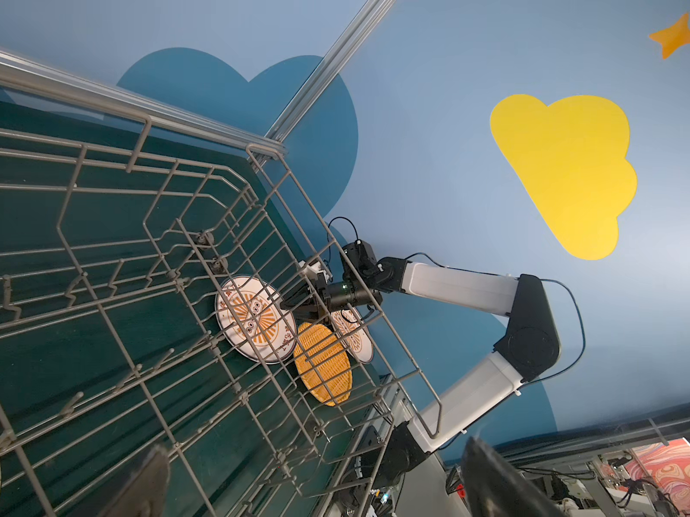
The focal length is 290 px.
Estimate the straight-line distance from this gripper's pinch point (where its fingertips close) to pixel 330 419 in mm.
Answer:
503

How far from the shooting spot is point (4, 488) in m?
0.198

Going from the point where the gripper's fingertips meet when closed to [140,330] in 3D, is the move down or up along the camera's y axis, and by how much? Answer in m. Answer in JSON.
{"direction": "down", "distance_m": 0.030}

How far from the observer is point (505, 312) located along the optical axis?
469 mm

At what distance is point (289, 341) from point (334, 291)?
0.126 meters

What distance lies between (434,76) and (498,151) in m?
0.209

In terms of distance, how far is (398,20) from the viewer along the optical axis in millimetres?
716

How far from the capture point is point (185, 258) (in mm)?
466

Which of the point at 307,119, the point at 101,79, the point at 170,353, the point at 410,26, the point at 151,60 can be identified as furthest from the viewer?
the point at 307,119

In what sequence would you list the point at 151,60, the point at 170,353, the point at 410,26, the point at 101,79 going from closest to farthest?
the point at 170,353 → the point at 101,79 → the point at 151,60 → the point at 410,26

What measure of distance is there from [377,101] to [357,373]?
0.625m

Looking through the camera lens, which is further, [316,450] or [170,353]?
[316,450]

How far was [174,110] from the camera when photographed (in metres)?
0.549

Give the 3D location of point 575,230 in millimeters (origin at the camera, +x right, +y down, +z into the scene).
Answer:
(466, -49, 656)

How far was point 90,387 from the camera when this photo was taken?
0.281m

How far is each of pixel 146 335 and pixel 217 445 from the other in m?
0.169

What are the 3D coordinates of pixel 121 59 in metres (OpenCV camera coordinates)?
(-0.350, -0.289, 0.449)

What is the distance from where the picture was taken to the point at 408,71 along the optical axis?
2.376ft

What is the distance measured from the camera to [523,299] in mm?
448

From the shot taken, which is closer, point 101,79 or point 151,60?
point 101,79

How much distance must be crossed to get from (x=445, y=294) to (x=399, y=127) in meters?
0.421

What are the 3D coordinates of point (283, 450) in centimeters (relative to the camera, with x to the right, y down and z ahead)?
(-9.8, 28.2, 42.5)

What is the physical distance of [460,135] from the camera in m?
0.706

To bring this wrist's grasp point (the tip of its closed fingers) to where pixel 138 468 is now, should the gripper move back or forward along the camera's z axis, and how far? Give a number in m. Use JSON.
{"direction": "back", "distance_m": 0.021}

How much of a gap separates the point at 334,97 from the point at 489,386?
707 mm

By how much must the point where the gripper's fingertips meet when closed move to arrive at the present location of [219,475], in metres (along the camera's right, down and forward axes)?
(-0.152, 0.203, 0.249)
